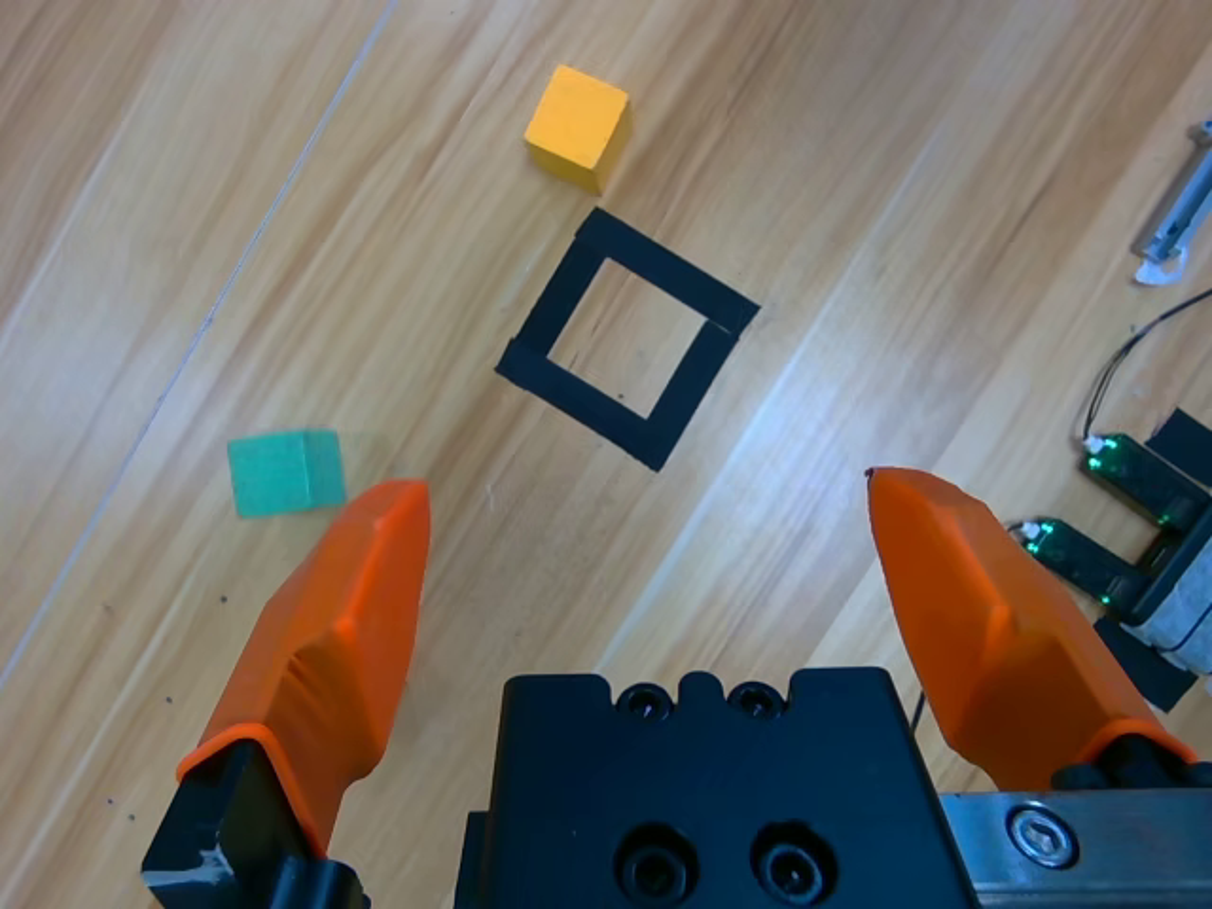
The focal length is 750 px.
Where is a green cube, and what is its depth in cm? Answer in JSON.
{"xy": [285, 472], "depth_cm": 36.7}
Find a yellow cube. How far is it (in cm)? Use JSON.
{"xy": [578, 131], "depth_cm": 35.4}
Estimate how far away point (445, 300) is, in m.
0.400
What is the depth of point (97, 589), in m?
0.420
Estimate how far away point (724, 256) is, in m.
0.388
